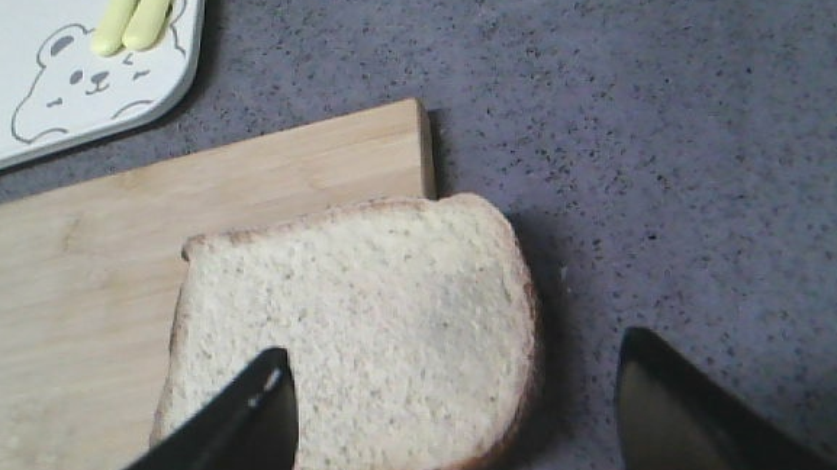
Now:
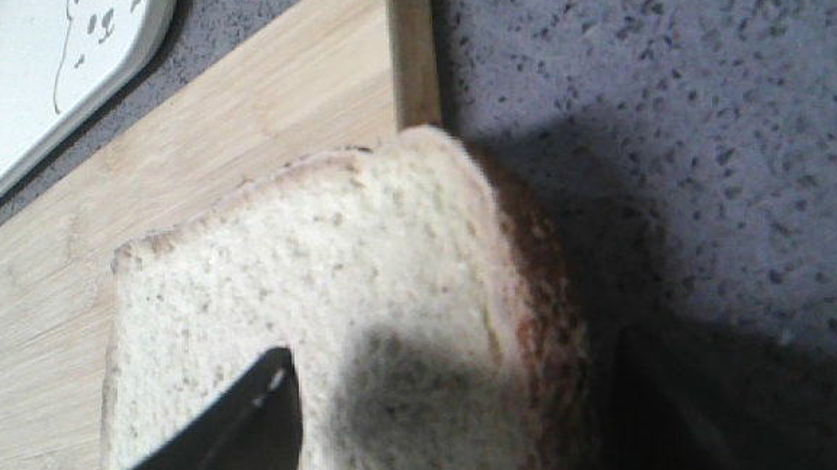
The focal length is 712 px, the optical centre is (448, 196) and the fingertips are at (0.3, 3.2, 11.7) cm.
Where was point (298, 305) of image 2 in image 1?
[376, 275]
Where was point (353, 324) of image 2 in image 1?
[418, 285]
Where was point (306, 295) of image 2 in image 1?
[383, 270]
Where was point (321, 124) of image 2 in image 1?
[364, 187]
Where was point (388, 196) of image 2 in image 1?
[445, 224]
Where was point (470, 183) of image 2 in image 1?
[499, 222]
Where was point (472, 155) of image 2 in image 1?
[498, 211]
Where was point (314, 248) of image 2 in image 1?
[388, 246]
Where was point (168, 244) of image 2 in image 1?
[248, 238]
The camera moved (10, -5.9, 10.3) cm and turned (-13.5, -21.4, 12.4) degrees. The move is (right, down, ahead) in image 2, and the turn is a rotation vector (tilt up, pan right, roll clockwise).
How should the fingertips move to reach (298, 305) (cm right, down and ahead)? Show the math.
Same point in image 1: (376, 275)
Lens distortion: small
Corrected for the turn = (376, 275) rotated by (13.5, 21.4, -12.4) degrees = (647, 90)
Shift in x = 647 - 298 = 349 px
Pixels from centre = 647 - 448 = 199 px
Depth = (focal length * move right - pixels from centre * move ahead) / shift = (712 * 10 - 199 * 10.3) / 349 = (7120 - 2049.7) / 349 = 5070.3 / 349 = 14.5 cm
Right of the camera = (x - centre x) * depth / focal length = (298 - 448) * 14.5 / 712 = -3.1 cm
Down from the camera = (y - centre y) * depth / focal length = (305 - 196) * 14.5 / 712 = 2.2 cm
From the fingertips = (right, down, depth) - fingertips = (-3.1, 2.2, 14.5) - (0.3, 3.2, 11.7) = (-3.4, -1.0, 2.8) cm
Would the fingertips close on that exact spot? no
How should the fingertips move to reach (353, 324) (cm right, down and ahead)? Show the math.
Same point in image 1: (418, 285)
Lens distortion: small
Corrected for the turn = (418, 285) rotated by (13.5, 21.4, -12.4) degrees = (694, 90)
Shift in x = 694 - 353 = 341 px
Pixels from centre = 694 - 448 = 246 px
Depth = (focal length * move right - pixels from centre * move ahead) / shift = (712 * 10 - 246 * 10.3) / 341 = (7120 - 2533.8) / 341 = 4586.2 / 341 = 13.4 cm
Right of the camera = (x - centre x) * depth / focal length = (353 - 448) * 13.4 / 712 = -1.8 cm
Down from the camera = (y - centre y) * depth / focal length = (324 - 196) * 13.4 / 712 = 2.4 cm
From the fingertips = (right, down, depth) - fingertips = (-1.8, 2.4, 13.4) - (0.3, 3.2, 11.7) = (-2.1, -0.8, 1.7) cm
Would the fingertips close on that exact spot? no
